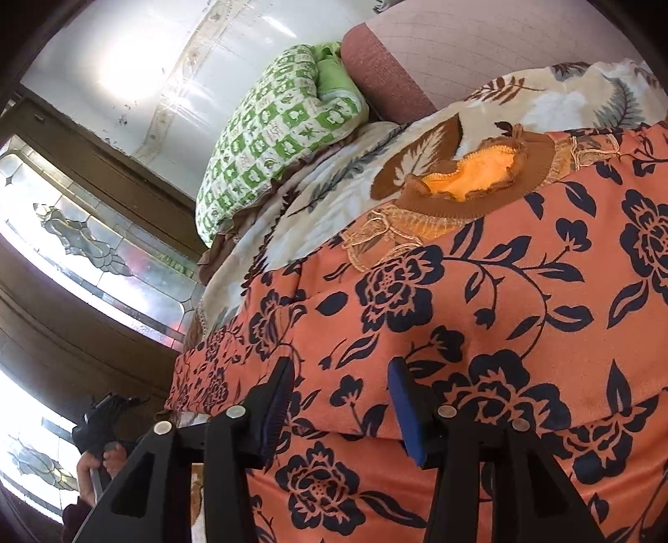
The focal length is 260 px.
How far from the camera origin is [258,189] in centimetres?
41.5

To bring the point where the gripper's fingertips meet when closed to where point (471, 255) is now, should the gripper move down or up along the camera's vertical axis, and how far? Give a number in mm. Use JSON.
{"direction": "up", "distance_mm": 61}

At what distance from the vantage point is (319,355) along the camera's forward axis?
0.626ft

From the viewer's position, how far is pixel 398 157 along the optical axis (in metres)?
0.285

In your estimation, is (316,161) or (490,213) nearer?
(490,213)

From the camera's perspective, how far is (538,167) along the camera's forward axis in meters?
0.133

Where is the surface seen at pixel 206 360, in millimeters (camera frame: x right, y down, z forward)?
(-221, 111, 379)

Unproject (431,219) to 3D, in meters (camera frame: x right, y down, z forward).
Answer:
(0.076, -0.061, 0.194)

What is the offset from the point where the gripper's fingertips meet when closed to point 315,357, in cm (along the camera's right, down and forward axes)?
(-1.9, 1.2, 6.4)

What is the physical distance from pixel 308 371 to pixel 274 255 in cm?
22.5

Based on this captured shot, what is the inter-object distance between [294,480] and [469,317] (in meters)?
0.170

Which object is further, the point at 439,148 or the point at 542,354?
the point at 439,148

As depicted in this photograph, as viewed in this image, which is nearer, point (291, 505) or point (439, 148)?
point (291, 505)

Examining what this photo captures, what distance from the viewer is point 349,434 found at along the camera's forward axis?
0.151m

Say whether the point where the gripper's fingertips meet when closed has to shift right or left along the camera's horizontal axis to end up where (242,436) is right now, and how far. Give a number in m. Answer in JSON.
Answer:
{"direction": "left", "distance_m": 0.031}

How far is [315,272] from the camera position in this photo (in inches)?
10.31

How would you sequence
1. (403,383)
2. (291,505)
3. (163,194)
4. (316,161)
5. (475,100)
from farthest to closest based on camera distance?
(163,194) > (316,161) > (475,100) > (291,505) > (403,383)

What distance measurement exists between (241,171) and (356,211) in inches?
10.58

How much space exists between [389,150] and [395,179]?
0.084m

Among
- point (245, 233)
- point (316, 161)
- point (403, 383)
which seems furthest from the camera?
point (245, 233)

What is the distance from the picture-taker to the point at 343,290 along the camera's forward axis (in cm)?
20.9

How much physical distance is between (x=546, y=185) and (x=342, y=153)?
29.9 centimetres

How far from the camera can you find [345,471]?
13.8 centimetres

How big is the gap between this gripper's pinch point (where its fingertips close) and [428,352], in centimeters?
5.2

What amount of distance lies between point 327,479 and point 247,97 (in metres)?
0.596

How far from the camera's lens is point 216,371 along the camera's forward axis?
1.077ft

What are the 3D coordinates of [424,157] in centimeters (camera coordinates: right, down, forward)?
(9.7, -15.6, 25.0)
